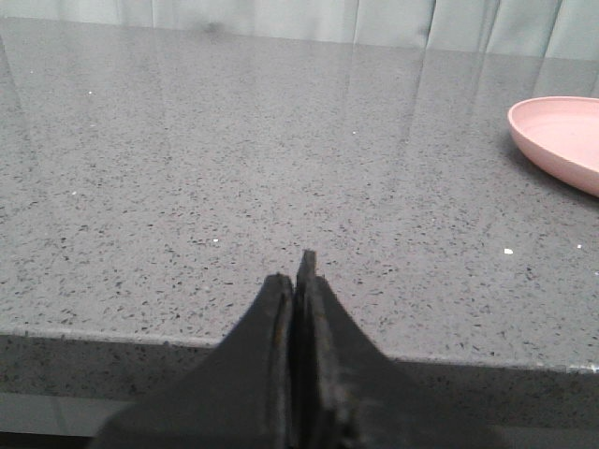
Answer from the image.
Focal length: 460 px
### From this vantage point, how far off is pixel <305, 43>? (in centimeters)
71.7 centimeters

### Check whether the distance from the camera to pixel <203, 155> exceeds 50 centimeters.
no

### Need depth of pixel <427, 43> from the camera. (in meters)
0.736 meters

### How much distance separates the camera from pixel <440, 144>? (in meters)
0.385 meters

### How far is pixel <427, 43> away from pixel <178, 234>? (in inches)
24.4 inches

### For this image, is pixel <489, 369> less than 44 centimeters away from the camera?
yes

